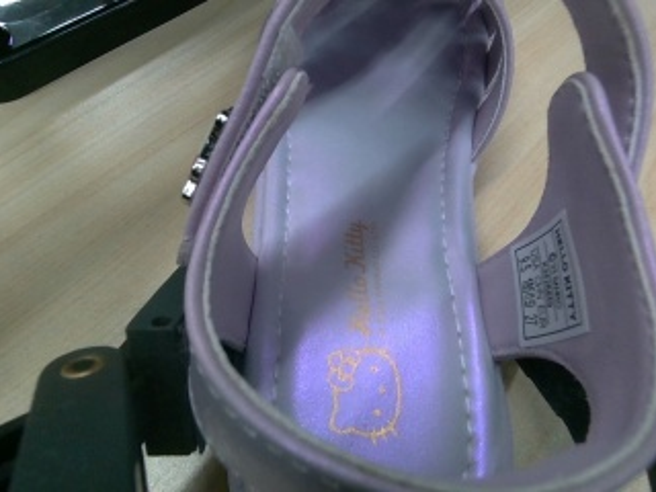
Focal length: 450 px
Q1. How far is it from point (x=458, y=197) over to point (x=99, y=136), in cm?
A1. 11.2 centimetres

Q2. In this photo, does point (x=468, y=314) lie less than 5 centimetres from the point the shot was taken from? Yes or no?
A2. no

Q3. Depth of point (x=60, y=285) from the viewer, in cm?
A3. 11.5 centimetres

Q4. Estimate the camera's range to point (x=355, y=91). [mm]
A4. 122 millimetres

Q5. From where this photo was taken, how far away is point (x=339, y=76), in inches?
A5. 4.9 inches

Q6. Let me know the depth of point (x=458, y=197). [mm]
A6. 103 millimetres

